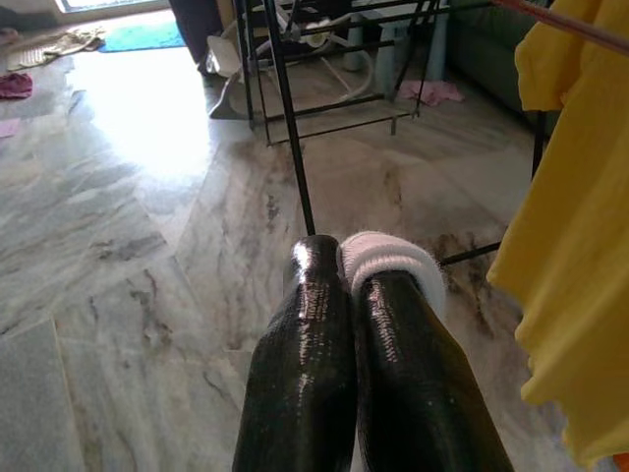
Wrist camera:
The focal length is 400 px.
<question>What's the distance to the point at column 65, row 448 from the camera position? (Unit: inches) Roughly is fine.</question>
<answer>29 in</answer>
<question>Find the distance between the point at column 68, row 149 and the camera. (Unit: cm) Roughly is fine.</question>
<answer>138 cm</answer>
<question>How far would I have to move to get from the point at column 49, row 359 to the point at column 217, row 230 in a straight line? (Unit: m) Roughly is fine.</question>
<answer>0.48 m</answer>
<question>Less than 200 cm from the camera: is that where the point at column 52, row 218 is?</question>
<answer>Yep</answer>
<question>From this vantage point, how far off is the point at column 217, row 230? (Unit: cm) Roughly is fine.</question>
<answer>110 cm</answer>
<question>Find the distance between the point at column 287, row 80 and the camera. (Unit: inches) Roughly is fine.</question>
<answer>27 in</answer>
